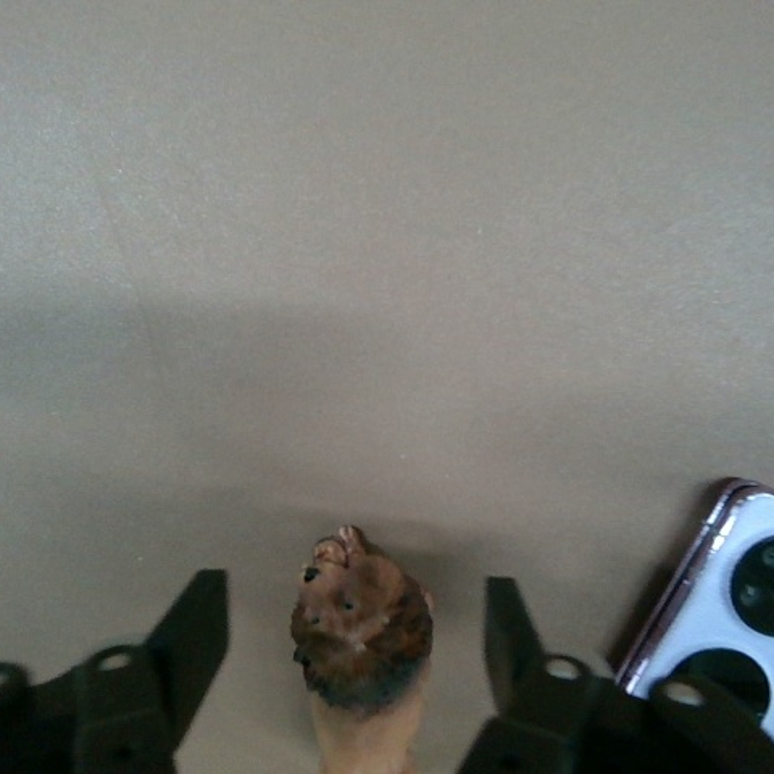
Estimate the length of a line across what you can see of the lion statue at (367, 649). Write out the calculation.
Actual size ≈ 3.2 cm
Edge pixels: (294, 649), (431, 649)
Size in the image = 431 − 294 = 137 px
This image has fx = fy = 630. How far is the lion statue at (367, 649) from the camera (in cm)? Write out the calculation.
Depth = focal length × actual size ÷ size in the image = 630 × 3.2 ÷ 137 = 14.7 cm
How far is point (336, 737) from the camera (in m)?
0.150
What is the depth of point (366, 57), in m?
0.181
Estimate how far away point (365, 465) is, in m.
0.196
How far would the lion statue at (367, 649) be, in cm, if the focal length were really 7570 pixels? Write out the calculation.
Depth = focal length × actual size ÷ size in the image = 7570 × 3.2 ÷ 137 = 176.8 cm
